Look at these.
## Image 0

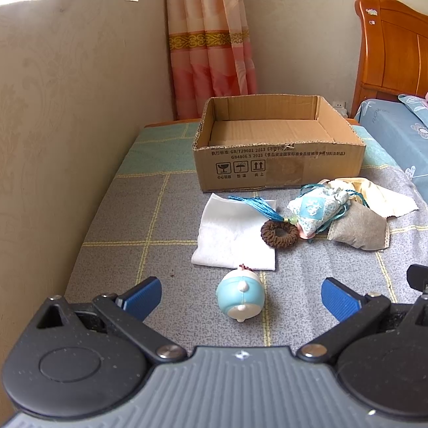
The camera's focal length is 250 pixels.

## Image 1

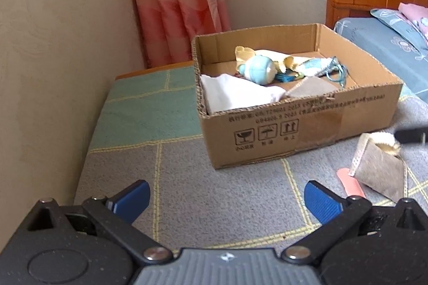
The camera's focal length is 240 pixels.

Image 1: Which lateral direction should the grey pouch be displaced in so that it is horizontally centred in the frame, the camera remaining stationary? left
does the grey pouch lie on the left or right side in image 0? right
